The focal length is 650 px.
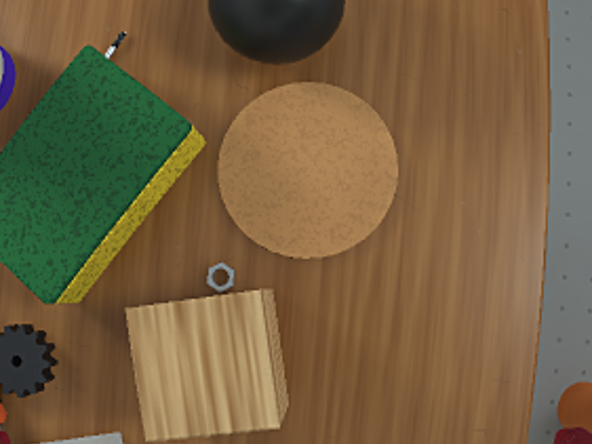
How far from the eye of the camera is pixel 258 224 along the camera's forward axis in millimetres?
324

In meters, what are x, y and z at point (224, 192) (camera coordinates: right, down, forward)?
(-0.036, -0.015, 0.327)

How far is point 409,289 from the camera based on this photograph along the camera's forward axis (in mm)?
321

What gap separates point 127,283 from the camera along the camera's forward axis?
329 mm

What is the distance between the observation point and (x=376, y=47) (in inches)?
13.15

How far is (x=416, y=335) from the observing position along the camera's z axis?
318 millimetres

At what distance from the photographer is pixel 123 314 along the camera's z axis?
0.33m

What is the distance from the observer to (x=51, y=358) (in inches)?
12.76

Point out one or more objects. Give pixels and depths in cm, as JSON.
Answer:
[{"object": "sponge", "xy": [79, 177], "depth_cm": 29.6}, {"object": "nut", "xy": [230, 280], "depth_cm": 31.9}, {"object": "block", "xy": [207, 365], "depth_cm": 26.4}, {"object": "gear", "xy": [22, 360], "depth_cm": 31.7}, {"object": "coaster", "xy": [308, 169], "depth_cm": 32.5}]

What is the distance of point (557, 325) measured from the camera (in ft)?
3.26
